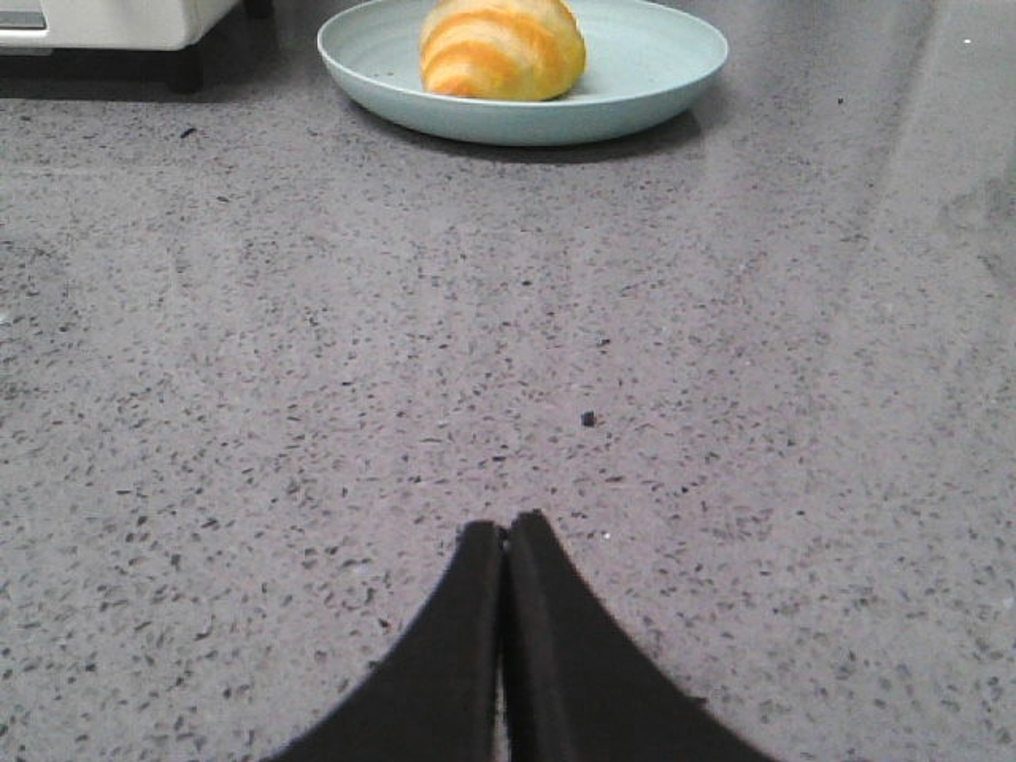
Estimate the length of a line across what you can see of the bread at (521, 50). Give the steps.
Real size: about 8.0 cm
Edges: (421, 50), (584, 50)
Size in pixels = 584 - 421 = 163 px
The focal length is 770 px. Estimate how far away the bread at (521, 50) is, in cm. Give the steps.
Depth = focal length * real size / size in pixels = 770 * 8.0 / 163 = 37.8 cm
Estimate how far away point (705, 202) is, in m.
0.309
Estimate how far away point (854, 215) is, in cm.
30.3
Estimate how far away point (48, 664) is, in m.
0.148
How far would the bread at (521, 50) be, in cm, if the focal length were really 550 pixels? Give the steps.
Depth = focal length * real size / size in pixels = 550 * 8.0 / 163 = 27.0 cm
